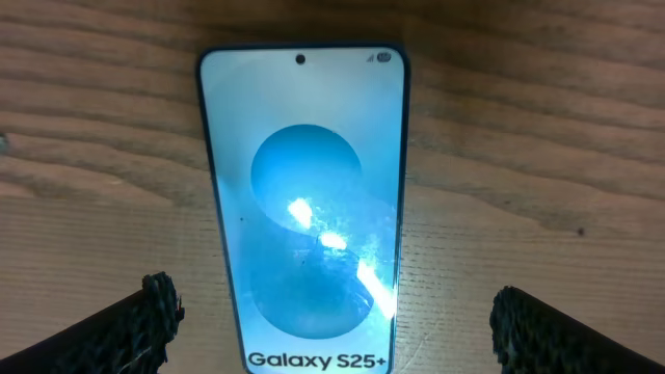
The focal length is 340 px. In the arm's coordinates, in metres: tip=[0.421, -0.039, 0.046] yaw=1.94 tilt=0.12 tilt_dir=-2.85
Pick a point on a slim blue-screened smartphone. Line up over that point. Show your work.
Slim blue-screened smartphone: at (306, 103)
Spot straight below the gripper: (332, 231)
Gap right in the image ≈ -0.009 m
Gap up in the image ≈ 0.052 m
Image right, in the arm's axes = (cos(yaw), sin(yaw)) = (cos(1.94), sin(1.94)) = (-0.361, 0.933)
Image up, in the arm's axes = (-sin(yaw), cos(yaw)) = (-0.933, -0.361)
Move = gap right × image right + gap up × image up = -0.009 × (-0.361, 0.933) + 0.052 × (-0.933, -0.361) = (-0.045, -0.027) m
Goal = tip + move = (0.421, -0.039) + (-0.045, -0.027) = (0.376, -0.066) m
Length of the move = √((-0.045)² + (-0.027)²) = 0.052 m
Lined up already (within 0.02 m)? 0.052 ≥ 0.02, so no
